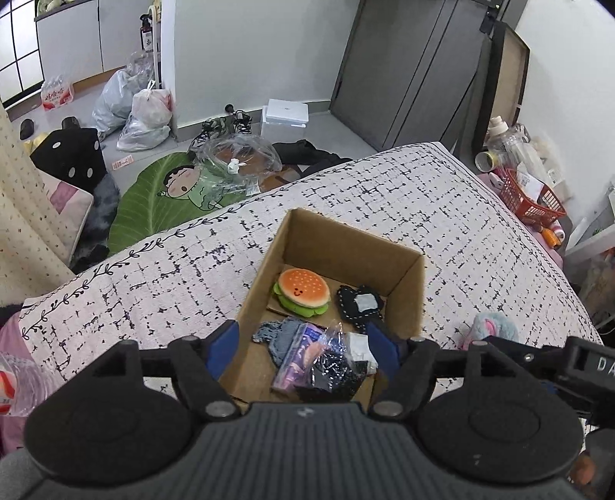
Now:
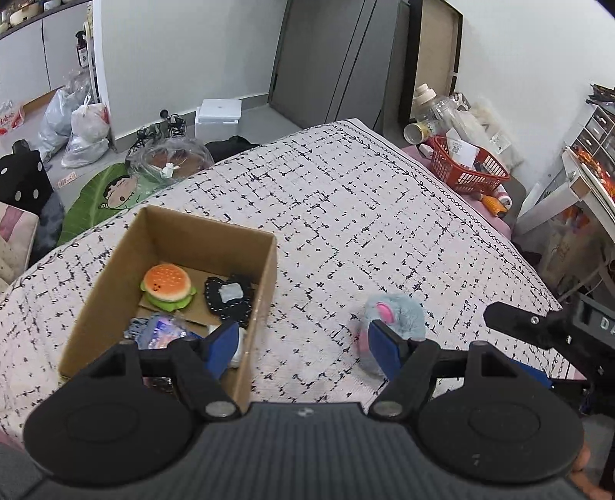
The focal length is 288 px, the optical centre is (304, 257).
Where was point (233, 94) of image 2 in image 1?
[296, 96]
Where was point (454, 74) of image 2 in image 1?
[518, 106]
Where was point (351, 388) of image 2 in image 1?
hidden
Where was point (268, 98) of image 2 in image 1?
[330, 105]
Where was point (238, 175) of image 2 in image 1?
[350, 186]
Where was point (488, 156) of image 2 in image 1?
[548, 191]
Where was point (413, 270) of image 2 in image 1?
[497, 292]
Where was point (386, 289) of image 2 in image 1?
[478, 307]
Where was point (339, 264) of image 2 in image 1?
[443, 282]
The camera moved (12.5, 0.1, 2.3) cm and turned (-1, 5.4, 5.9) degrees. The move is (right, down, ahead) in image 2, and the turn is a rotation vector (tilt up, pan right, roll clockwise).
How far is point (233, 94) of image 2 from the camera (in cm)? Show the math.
In image 1: (296, 96)
Lens distortion: too large to triangulate
Depth: about 131.1 cm
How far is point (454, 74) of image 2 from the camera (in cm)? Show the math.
In image 1: (518, 106)
Lens distortion: too large to triangulate
Depth: about 75.5 cm
